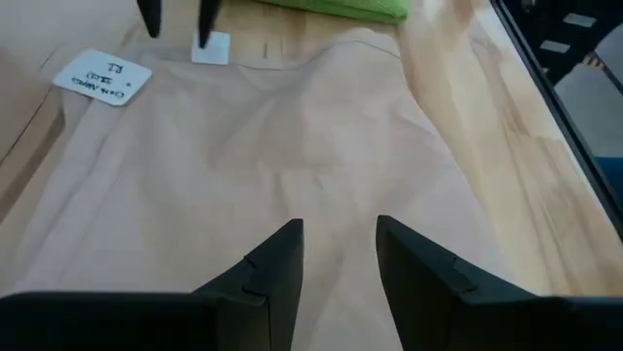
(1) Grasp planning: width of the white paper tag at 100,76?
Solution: I'd say 51 mm.
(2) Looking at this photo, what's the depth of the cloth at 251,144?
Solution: I'd estimate 203 mm.
